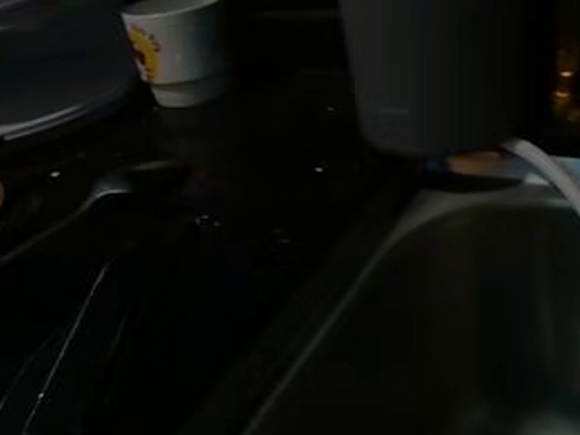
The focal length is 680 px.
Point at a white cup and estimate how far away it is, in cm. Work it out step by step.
Position in the image: (175, 29)
Endpoints: (136, 55), (224, 44)
Apparent size = √((224 − 136)² + (55 − 44)²) = 89 px
True size ≈ 7.3 cm
Depth = focal length × true size ÷ apparent size = 680 × 7.3 ÷ 89 = 55.8 cm
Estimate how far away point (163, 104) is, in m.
0.58
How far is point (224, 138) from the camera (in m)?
0.50
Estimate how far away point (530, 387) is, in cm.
45.9
